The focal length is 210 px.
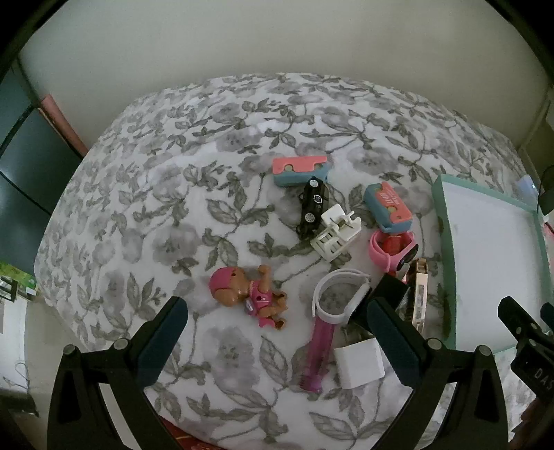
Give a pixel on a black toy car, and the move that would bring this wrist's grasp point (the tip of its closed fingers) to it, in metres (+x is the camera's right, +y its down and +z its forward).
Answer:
(313,204), offset (0.039, -0.069, 0.082)

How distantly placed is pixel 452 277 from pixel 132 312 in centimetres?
38.1

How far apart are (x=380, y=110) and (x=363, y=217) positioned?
24.4cm

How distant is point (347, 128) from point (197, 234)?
27.5 centimetres

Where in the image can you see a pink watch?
(391, 251)

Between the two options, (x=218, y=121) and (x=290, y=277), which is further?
(x=218, y=121)

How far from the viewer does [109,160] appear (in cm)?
37.3

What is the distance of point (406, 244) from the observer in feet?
0.64

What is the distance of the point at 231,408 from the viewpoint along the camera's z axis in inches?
6.43

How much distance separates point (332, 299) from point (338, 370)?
0.232ft

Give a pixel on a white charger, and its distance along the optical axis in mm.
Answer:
(358,363), 151 mm

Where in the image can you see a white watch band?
(341, 294)

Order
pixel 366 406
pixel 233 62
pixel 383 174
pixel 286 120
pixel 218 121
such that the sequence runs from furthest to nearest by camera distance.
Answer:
1. pixel 233 62
2. pixel 218 121
3. pixel 286 120
4. pixel 383 174
5. pixel 366 406

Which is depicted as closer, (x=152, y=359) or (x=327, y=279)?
(x=152, y=359)

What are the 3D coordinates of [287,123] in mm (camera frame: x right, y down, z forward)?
(19, -187, 311)

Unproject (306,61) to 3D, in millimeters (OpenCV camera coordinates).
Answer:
(75, -430, 383)

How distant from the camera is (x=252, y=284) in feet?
0.64

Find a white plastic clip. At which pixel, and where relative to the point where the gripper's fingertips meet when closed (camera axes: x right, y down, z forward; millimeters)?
[336, 230], offset (54, -41, 55)

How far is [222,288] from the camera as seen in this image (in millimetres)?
185

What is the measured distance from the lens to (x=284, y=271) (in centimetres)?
21.9

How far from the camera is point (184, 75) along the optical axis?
0.46 m

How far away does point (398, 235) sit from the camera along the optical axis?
199 millimetres

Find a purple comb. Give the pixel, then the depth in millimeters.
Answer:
(320, 353), 172 millimeters
